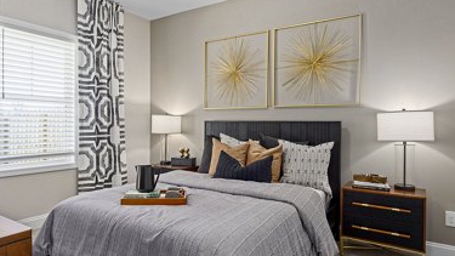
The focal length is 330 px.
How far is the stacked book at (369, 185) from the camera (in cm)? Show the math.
Edge pixels: (352, 184), (389, 186)
Real size ≈ 32.2 cm
Size in pixels = √((389 - 352)² + (186 - 184)²) = 37 px
Distance = focal length · real size / size in pixels = 330 · 32.2 / 37 = 287.2 cm
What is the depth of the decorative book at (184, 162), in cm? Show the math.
Edge pixels: (170, 161), (196, 162)
Real size ≈ 32.9 cm
Size in pixels = √((196 - 170)² + (162 - 161)²) = 26 px
Distance = focal length · real size / size in pixels = 330 · 32.9 / 26 = 417.6 cm
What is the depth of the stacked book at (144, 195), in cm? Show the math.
Edge pixels: (124, 194), (161, 194)
Real size ≈ 25.7 cm
Size in pixels = 161 - 124 = 37 px
Distance = focal length · real size / size in pixels = 330 · 25.7 / 37 = 229.2 cm
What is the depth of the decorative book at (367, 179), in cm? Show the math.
Edge pixels: (352, 176), (387, 180)
Real size ≈ 30.5 cm
Size in pixels = √((387 - 352)² + (180 - 176)²) = 35 px
Distance = focal length · real size / size in pixels = 330 · 30.5 / 35 = 287.6 cm
